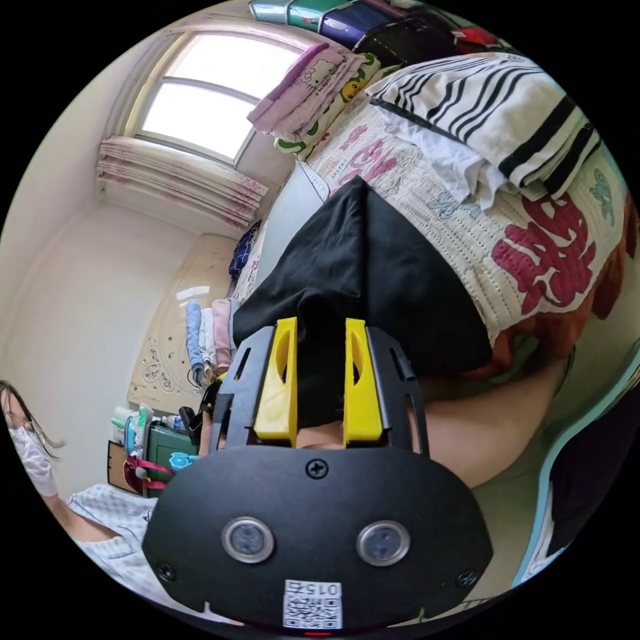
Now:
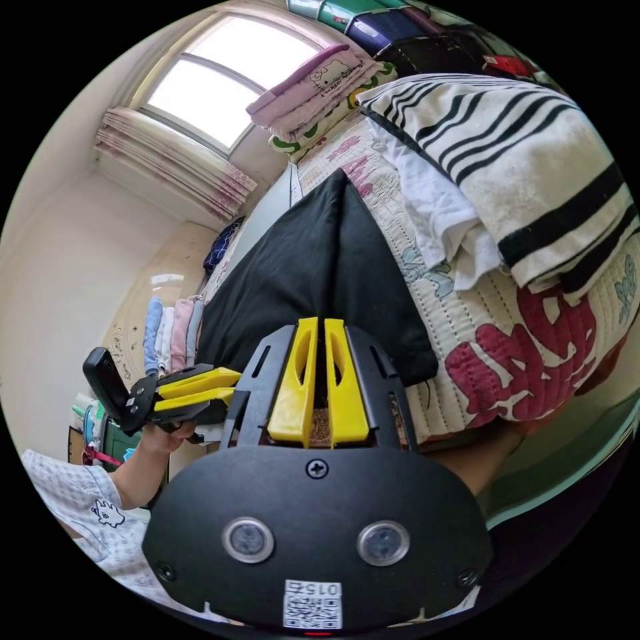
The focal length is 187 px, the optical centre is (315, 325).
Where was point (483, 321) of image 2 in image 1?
[507, 224]
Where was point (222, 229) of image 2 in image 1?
[240, 235]
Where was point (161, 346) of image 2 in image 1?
[204, 342]
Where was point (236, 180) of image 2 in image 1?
[247, 187]
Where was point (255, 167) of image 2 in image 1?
[263, 172]
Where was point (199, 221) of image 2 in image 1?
[216, 232]
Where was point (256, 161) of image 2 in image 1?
[263, 166]
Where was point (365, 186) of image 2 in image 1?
[389, 161]
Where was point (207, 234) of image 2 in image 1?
[226, 243]
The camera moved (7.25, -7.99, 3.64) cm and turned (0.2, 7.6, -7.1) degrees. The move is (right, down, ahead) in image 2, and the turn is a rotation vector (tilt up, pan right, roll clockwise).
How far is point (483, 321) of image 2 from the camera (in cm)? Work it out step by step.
In image 1: (507, 224)
Lens distortion: too large to triangulate
Depth ~ 11.1 cm
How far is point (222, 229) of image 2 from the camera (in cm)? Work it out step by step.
In image 1: (240, 235)
Lens distortion: too large to triangulate
Depth ~ 221.9 cm
